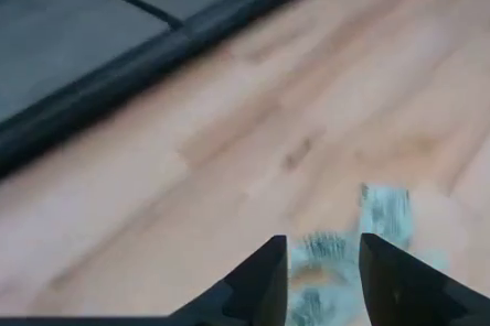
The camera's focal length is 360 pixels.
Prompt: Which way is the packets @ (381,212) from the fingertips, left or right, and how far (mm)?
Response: right by 44

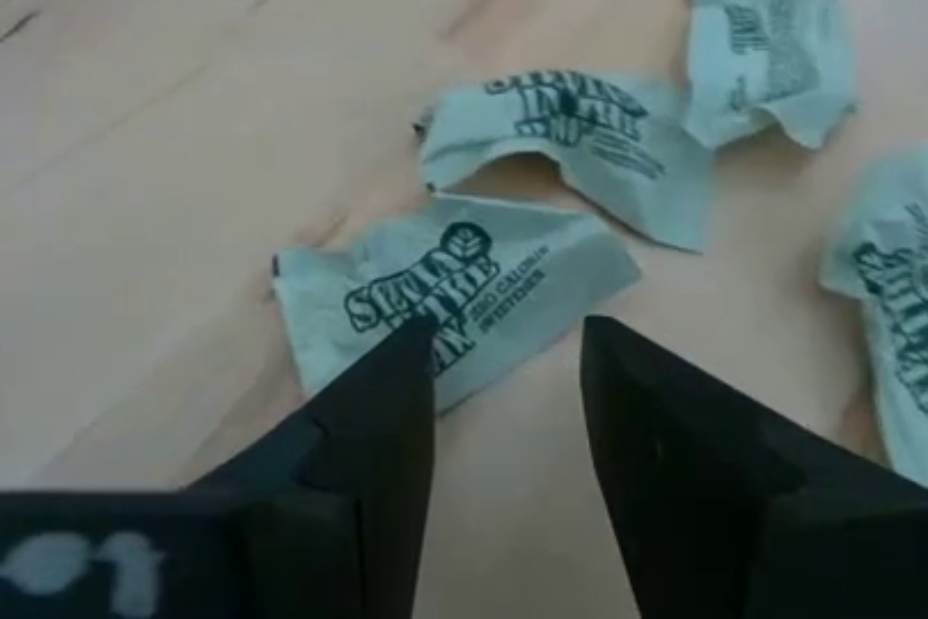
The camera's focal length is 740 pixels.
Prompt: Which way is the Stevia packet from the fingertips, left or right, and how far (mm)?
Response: left by 9

